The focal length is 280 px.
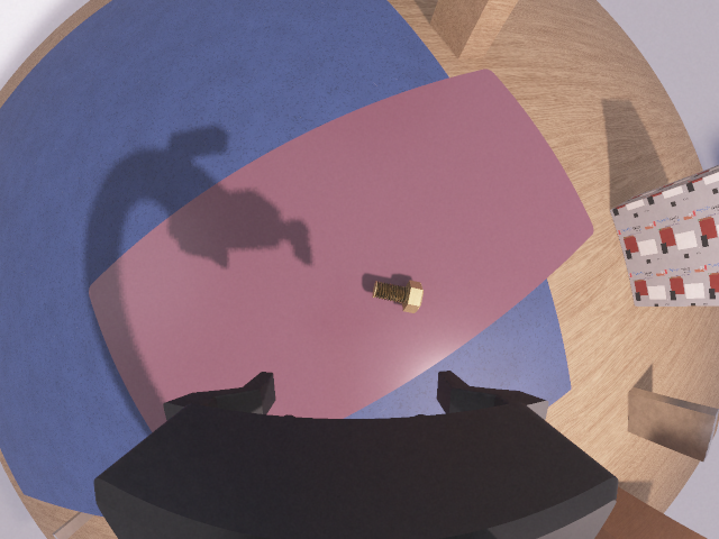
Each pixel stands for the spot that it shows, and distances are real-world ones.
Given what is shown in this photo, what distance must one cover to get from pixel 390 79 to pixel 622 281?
170.4cm

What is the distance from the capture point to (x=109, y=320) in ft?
0.782

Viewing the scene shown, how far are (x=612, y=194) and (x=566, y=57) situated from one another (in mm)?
1113

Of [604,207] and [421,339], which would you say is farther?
[604,207]

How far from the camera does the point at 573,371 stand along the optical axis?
1044 mm

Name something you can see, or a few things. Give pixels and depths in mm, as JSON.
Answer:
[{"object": "bolt", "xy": [401, 294], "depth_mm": 243}]

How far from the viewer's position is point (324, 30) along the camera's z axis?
287 mm

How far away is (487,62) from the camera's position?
1.159 meters

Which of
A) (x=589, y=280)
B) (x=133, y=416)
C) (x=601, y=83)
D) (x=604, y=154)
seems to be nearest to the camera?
(x=133, y=416)

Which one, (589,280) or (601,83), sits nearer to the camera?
(589,280)

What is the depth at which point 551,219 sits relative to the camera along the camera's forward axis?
0.926ft

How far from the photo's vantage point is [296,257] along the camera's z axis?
0.852ft

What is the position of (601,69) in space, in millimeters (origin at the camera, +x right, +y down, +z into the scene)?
(2016, -1670, 1286)

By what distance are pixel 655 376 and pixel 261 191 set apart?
2.487 metres

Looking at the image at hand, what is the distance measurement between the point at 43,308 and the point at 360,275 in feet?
1.582

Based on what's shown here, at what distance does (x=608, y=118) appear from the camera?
1.217 meters

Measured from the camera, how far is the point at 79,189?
0.247 meters

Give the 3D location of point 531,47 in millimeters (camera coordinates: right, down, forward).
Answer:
(1151, -1481, 1215)
